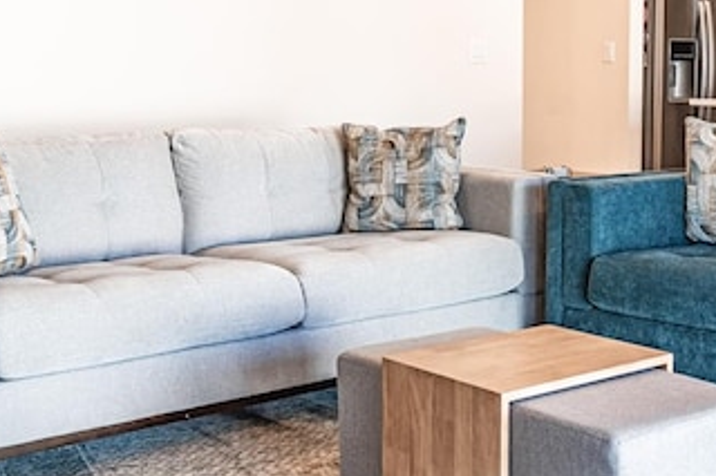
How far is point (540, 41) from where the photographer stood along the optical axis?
7.24 metres

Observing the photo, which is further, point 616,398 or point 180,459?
point 180,459

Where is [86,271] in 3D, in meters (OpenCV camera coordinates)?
(-0.78, 0.09, 3.53)

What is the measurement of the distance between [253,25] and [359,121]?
0.71 meters

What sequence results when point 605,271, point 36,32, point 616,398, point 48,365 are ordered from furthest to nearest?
1. point 36,32
2. point 605,271
3. point 48,365
4. point 616,398

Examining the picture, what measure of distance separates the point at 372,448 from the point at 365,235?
152 centimetres

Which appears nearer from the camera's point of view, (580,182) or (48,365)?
(48,365)

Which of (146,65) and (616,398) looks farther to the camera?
(146,65)

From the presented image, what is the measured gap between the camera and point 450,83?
594cm

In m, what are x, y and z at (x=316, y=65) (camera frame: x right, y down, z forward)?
(-0.19, -0.78, 5.42)

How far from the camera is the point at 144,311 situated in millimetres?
3232

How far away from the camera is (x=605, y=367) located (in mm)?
2501

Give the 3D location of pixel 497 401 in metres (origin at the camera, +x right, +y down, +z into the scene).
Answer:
(0.27, 0.31, 2.29)

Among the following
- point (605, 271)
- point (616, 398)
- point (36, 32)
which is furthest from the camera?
point (36, 32)

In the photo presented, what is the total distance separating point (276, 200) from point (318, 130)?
395 mm

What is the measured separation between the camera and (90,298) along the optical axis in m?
3.16

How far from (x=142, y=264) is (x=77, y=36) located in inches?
57.0

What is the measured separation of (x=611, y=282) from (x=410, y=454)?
4.59ft

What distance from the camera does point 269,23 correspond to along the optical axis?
526 cm

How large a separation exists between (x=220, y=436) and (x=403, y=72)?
2706 mm

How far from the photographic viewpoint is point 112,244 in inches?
150

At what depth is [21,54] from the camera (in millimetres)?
4626

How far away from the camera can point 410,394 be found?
8.23ft
